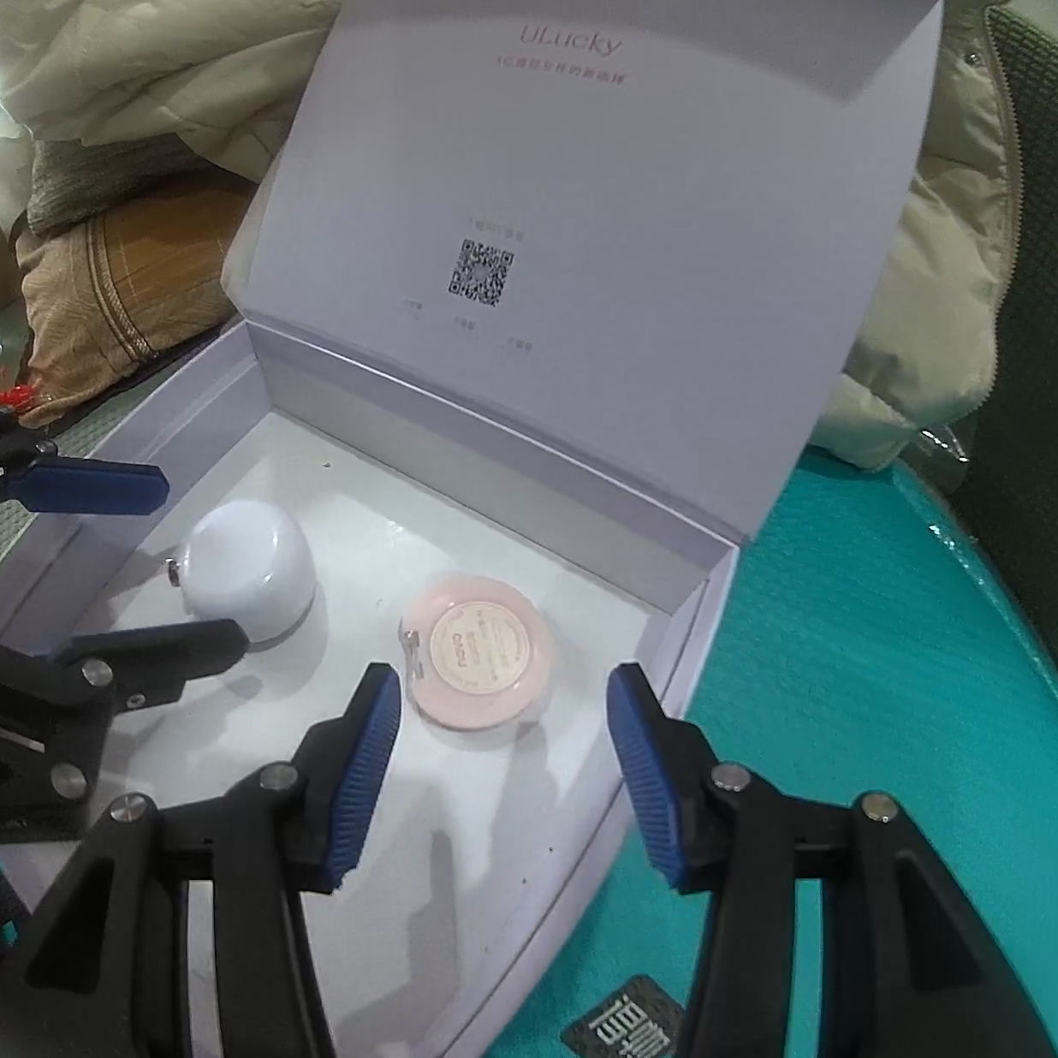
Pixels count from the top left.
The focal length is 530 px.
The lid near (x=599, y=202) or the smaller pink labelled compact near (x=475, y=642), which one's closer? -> The lid is in front.
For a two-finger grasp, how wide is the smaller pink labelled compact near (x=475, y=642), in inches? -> Probably around 1.9 inches.
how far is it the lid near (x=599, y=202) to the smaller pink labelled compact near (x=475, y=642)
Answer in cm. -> 14.3 centimetres
